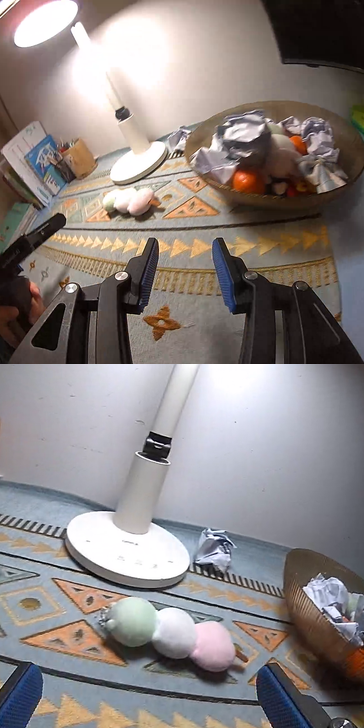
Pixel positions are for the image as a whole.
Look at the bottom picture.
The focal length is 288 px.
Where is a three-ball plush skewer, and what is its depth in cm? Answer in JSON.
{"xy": [174, 633], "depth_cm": 22.9}
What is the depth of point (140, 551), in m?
0.338
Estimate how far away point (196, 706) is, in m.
0.207
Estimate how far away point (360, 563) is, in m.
0.483
